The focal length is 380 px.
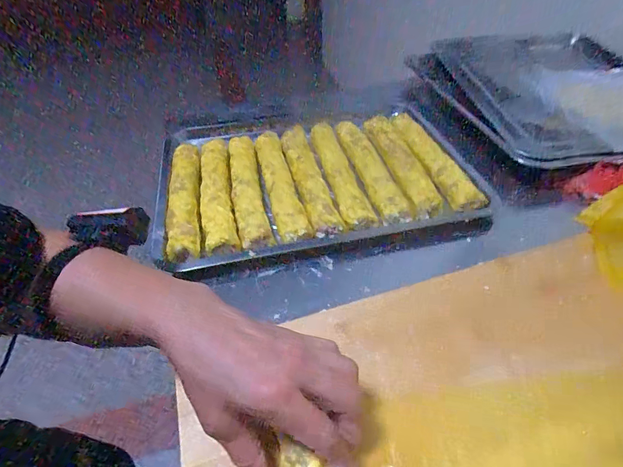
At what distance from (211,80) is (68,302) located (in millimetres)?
380

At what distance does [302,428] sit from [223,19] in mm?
416

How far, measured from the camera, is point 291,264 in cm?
42.3

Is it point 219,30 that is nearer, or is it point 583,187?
point 219,30

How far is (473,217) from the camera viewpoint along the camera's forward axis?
1.530 feet

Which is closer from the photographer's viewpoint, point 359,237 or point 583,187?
point 359,237

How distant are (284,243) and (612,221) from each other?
0.367m

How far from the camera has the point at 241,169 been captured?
1.735ft

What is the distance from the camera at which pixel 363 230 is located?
445mm

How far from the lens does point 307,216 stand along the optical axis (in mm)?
453

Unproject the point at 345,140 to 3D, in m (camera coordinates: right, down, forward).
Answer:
(0.052, -0.142, 0.576)

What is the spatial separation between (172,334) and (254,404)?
75 millimetres

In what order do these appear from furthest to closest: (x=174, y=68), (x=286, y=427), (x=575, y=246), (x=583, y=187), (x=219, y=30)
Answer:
(x=174, y=68) > (x=583, y=187) > (x=219, y=30) > (x=575, y=246) > (x=286, y=427)

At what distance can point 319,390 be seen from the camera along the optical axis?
0.806 ft

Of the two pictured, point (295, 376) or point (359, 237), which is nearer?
point (295, 376)

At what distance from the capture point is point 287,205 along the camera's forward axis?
1.548 ft

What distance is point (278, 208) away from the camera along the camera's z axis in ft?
1.544

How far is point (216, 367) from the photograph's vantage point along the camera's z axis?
0.787 feet

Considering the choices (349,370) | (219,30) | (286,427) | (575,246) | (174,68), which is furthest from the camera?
(174,68)

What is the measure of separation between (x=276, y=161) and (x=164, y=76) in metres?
0.217

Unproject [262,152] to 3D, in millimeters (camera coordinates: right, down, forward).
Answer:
(-72, -120, 557)

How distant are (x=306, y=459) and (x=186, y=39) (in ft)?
1.657

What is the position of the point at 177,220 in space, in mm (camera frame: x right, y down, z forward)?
(-159, -15, 446)
